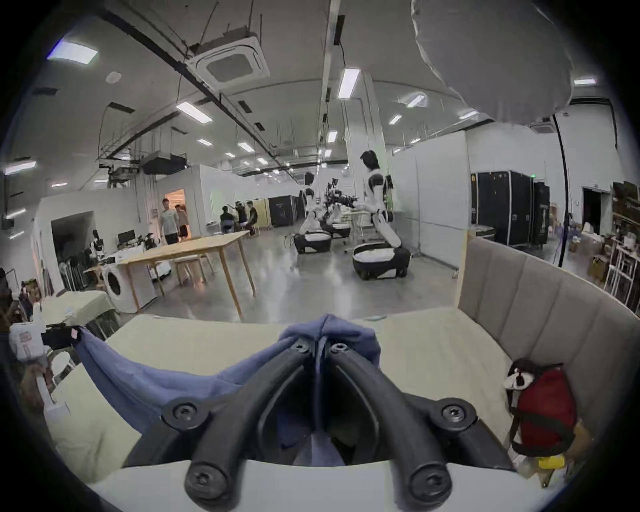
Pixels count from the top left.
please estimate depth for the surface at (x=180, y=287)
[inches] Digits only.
102.1
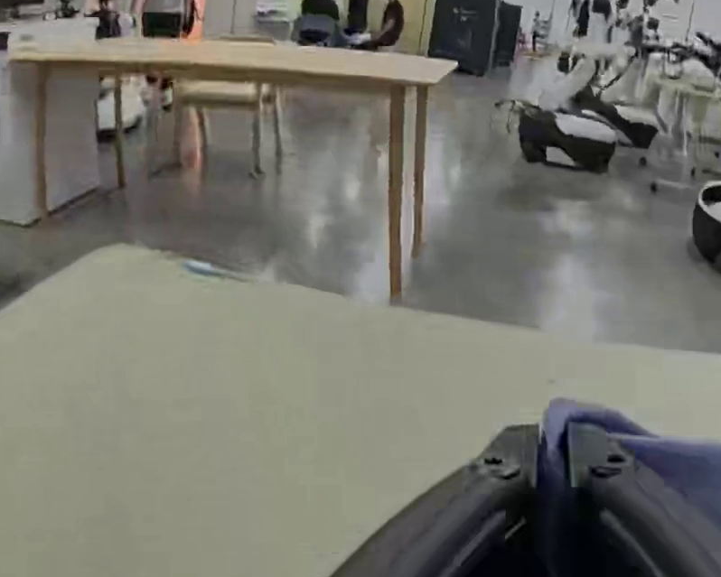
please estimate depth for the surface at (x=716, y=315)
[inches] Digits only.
64.3
